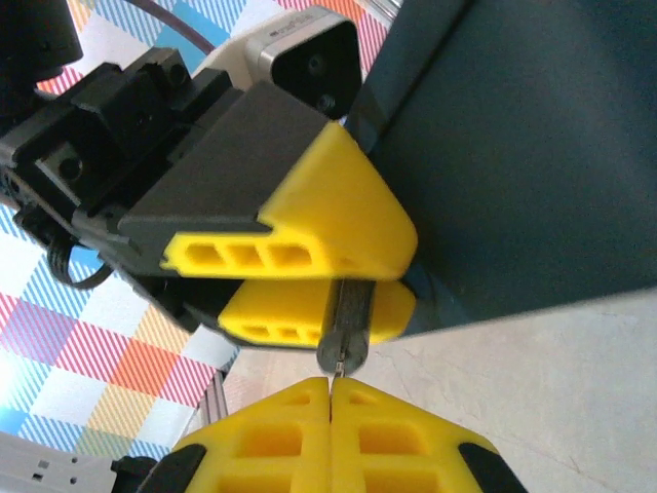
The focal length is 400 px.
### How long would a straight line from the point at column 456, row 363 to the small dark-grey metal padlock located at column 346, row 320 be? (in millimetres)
213mm

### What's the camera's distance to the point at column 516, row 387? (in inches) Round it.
9in

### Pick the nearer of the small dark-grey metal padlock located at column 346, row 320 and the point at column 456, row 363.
the small dark-grey metal padlock located at column 346, row 320

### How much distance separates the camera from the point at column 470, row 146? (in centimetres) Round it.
8cm

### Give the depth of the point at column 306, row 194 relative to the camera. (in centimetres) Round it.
9cm

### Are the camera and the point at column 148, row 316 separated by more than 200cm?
no

